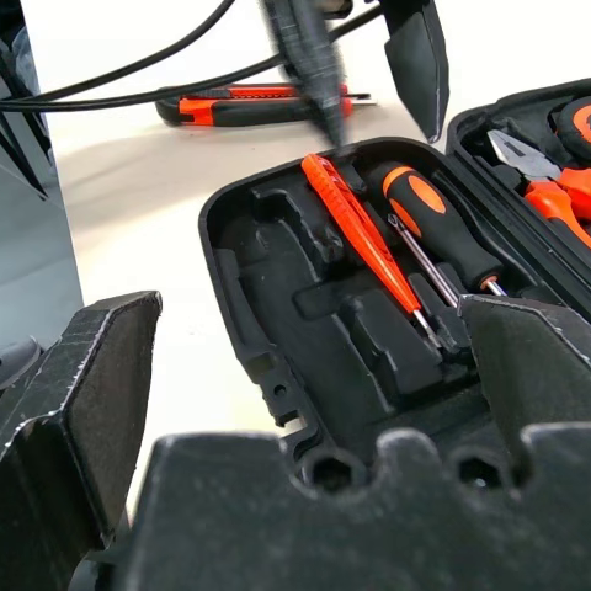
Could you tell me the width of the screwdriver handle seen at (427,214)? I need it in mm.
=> 22 millimetres.
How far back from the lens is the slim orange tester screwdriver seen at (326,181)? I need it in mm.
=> 248 millimetres.
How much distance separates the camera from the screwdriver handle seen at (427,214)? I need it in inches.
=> 9.6 inches.
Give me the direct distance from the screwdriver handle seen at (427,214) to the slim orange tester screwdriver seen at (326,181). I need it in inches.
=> 2.1 inches.
